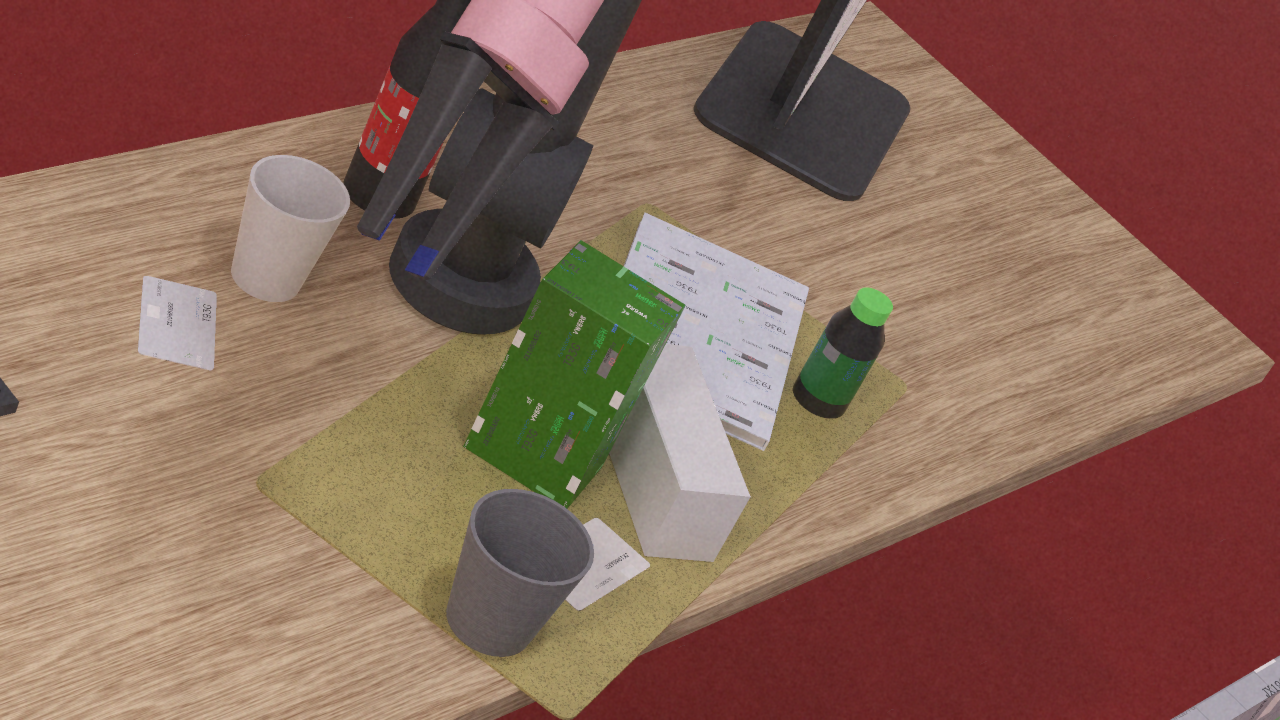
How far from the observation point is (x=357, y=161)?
205.6 centimetres

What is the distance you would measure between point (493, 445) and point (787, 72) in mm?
642

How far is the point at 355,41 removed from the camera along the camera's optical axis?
11.575ft

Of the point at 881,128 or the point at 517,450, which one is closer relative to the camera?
the point at 517,450

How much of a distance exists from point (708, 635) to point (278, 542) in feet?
3.99

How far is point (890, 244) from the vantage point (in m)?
2.32

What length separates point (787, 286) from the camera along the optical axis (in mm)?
2188

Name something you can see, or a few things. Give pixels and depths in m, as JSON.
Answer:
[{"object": "cup", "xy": [285, 225], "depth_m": 1.883}, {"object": "book", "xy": [726, 321], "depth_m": 2.117}]

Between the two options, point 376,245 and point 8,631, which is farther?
point 376,245

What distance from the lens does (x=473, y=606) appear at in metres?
1.72

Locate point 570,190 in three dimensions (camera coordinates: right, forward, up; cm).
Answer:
(-5.1, 196.6, 12.5)

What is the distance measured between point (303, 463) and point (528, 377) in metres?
0.17

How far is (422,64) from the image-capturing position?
6.510ft

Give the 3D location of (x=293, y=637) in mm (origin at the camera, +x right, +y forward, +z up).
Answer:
(-221, 1697, -177)

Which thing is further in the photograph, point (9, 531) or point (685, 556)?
point (685, 556)

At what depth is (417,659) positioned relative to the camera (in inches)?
67.90

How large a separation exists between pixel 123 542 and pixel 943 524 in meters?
1.68

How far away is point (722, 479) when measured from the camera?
1867 millimetres
